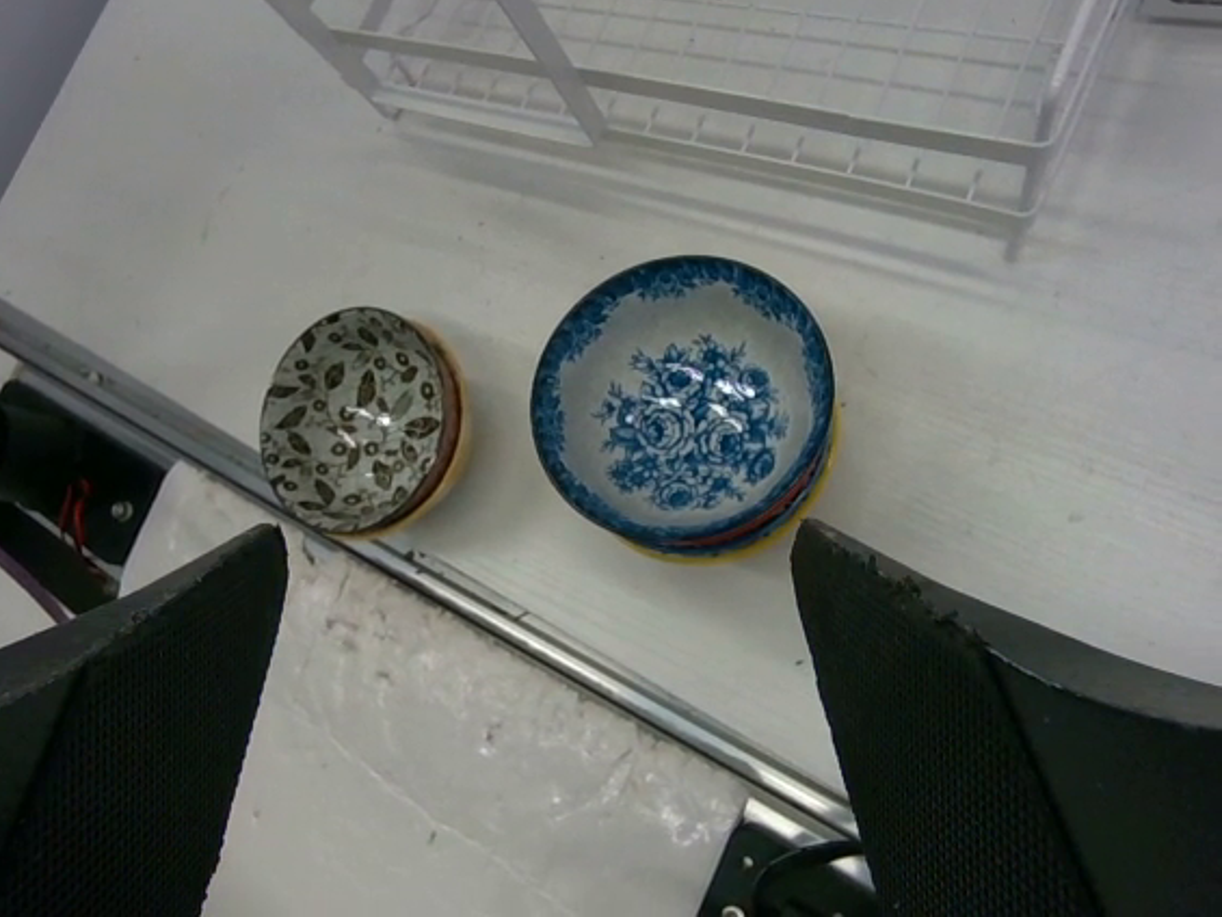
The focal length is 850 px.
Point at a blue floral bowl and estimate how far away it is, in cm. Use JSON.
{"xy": [682, 396], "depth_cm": 36.6}
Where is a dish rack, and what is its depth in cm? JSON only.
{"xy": [868, 40], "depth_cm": 44.2}
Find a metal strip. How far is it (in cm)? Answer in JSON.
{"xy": [65, 364], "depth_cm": 63.5}
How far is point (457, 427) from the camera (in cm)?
41.2
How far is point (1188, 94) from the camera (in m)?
0.37
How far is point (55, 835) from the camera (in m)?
0.08
